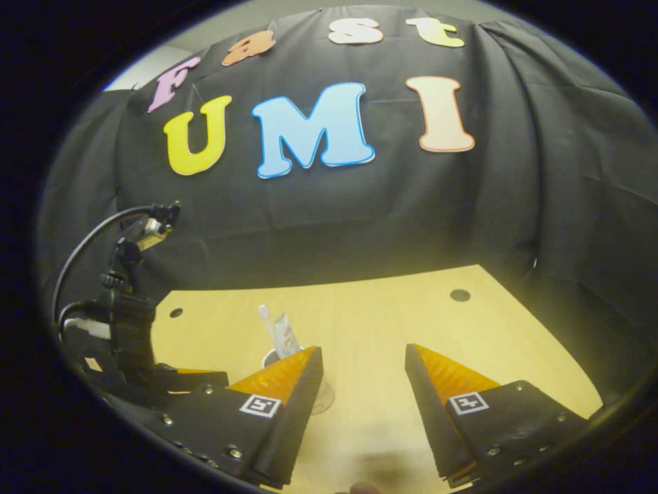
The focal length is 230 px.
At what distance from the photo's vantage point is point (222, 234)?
754 millimetres

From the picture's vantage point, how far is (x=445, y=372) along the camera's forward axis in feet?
0.30

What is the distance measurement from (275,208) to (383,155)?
0.38m

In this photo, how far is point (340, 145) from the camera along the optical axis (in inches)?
23.35

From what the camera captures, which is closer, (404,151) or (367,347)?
(367,347)

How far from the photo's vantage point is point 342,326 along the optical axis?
1.537 feet

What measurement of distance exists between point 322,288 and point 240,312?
251mm

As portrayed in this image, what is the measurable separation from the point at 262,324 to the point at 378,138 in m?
0.66

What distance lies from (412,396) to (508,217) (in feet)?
2.10

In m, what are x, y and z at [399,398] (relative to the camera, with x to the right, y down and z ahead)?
(0.102, 0.281, 0.265)

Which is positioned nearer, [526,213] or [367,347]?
[367,347]

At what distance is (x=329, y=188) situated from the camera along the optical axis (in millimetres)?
640

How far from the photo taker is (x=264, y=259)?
0.76 metres

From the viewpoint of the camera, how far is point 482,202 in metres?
0.55

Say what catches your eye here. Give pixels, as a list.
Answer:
- cup (271, 357)

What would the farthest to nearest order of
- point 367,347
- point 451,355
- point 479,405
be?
point 367,347
point 451,355
point 479,405

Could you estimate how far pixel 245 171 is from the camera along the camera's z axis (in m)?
0.67

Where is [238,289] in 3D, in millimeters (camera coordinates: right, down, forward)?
(-365, 185, 819)
